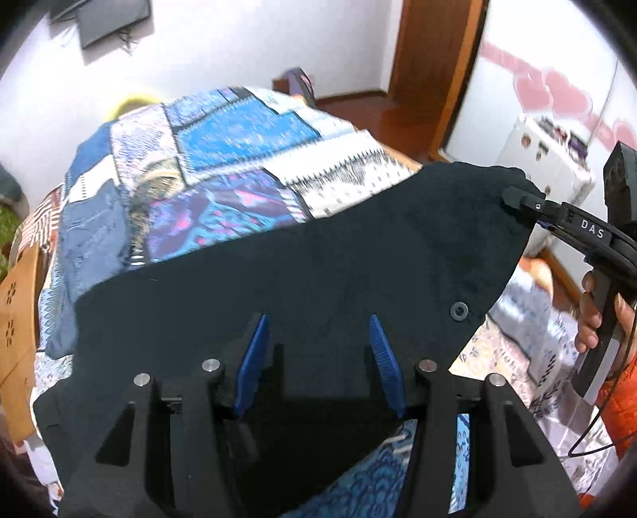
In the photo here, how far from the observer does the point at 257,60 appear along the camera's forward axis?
1.14 metres

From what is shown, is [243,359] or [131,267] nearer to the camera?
[243,359]

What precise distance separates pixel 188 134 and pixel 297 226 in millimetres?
451

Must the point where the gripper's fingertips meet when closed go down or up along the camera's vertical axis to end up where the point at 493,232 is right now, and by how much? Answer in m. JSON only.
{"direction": "up", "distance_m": 0.057}

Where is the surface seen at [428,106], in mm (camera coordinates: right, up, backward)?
(907, 1257, -1625)

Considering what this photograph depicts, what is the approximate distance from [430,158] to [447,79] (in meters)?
0.79

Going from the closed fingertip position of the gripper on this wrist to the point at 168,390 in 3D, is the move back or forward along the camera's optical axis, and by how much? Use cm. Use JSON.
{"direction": "back", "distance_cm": 6.9}

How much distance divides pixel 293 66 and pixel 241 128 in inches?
53.64

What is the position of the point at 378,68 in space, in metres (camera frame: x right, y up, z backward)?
(0.537, 1.726, -1.710)

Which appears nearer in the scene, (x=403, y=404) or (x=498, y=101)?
(x=403, y=404)

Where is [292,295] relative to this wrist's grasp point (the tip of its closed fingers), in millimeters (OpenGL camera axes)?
(-20, 6, -49)

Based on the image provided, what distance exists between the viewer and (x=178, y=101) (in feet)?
1.65

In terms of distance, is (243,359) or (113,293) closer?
(243,359)

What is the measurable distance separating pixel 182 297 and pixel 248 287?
0.05 metres

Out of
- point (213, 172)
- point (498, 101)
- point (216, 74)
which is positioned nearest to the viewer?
point (213, 172)

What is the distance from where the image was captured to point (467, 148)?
109.3cm

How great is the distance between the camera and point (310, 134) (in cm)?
43.1

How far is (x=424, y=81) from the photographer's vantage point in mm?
1511

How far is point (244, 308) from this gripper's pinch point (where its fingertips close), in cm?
6.7

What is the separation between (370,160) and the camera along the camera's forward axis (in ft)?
1.28

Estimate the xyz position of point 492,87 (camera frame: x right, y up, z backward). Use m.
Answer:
(0.840, 0.824, -0.743)

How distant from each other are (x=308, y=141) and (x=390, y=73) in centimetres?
207.9

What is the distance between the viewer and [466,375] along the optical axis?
156 millimetres

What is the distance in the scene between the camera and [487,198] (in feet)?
0.62

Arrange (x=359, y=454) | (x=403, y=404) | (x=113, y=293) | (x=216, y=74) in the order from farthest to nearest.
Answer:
(x=216, y=74) → (x=113, y=293) → (x=359, y=454) → (x=403, y=404)

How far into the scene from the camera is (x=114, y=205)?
1.049 ft

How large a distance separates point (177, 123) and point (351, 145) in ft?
1.45
